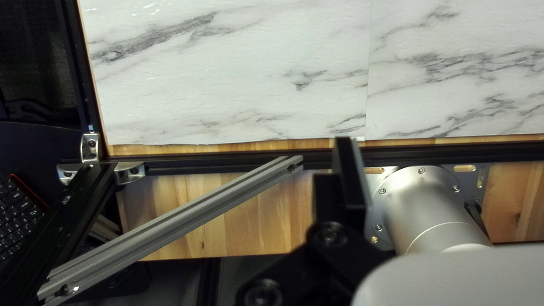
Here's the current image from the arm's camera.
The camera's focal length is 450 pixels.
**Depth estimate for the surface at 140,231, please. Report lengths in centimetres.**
about 41.6 centimetres

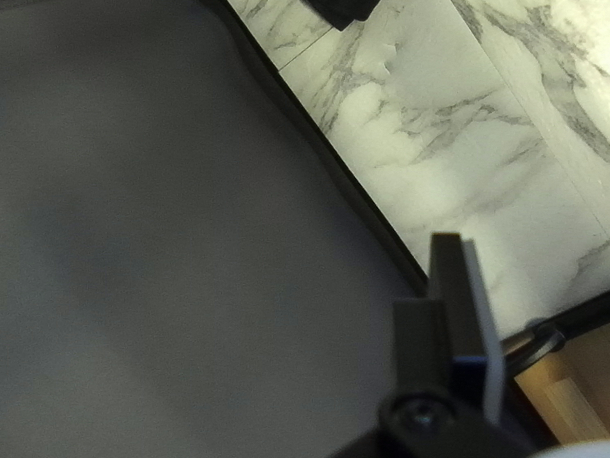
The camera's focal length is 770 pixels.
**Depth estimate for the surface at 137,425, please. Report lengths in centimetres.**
about 44.9 centimetres

